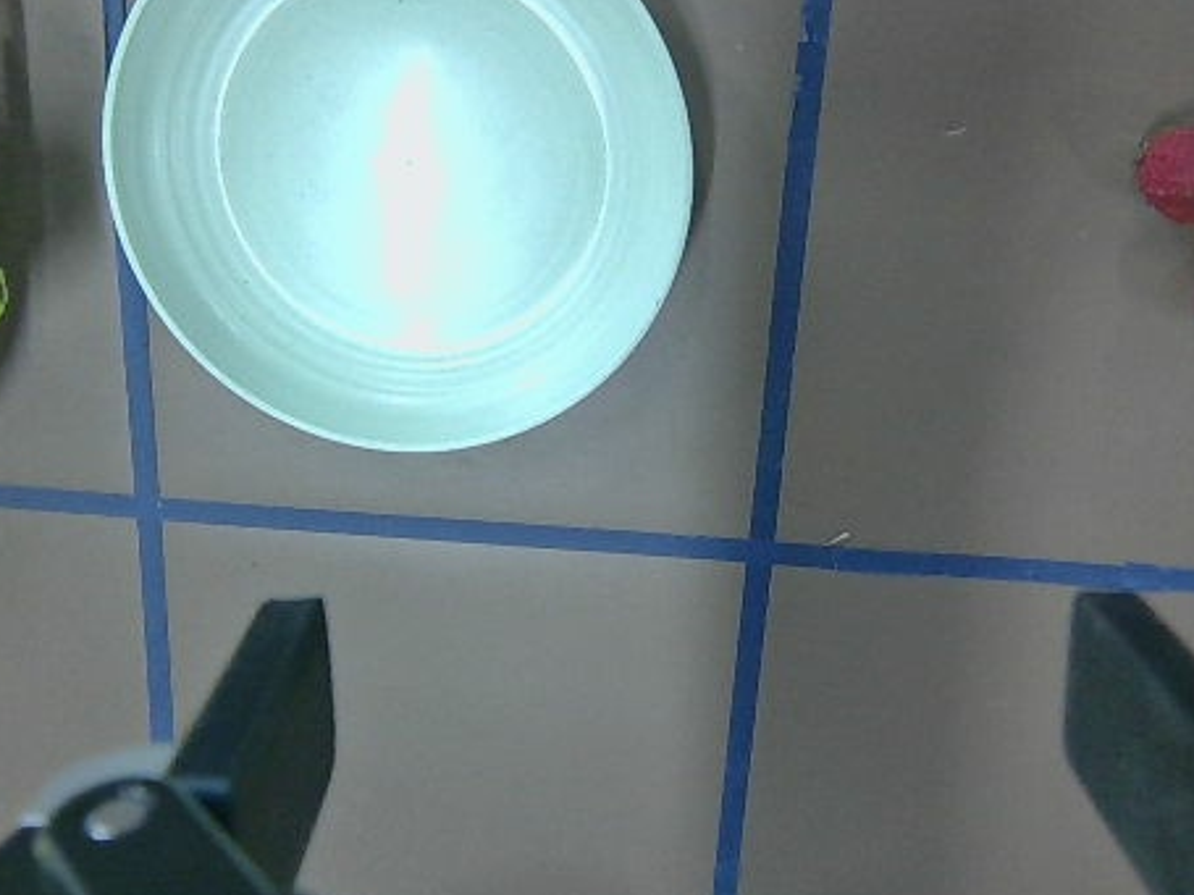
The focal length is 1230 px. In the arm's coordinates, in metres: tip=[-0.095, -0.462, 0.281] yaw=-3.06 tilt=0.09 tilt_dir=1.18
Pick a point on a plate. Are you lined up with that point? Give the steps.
Plate: at (397, 148)
Going straight down, the gripper lands at: (692, 213)
Error right in the picture ≈ -0.103 m
Error up in the picture ≈ 0.020 m
Picture right, in the arm's axes = (cos(yaw), sin(yaw)) = (cos(-3.06), sin(-3.06)) = (-0.997, -0.082)
Picture up, in the arm's axes = (-sin(yaw), cos(yaw)) = (0.082, -0.997)
Move = error right · picture right + error up · picture up = -0.103 · (-0.997, -0.082) + 0.020 · (0.082, -0.997) = (0.104, -0.011) m
Goal = tip + move = (-0.095, -0.462) + (0.104, -0.011) = (0.009, -0.473) m
Length of the move = √(0.104² + (-0.011)²) = 0.105 m
Lined up (within 0.02 m)? 0.105 ≥ 0.02, so no
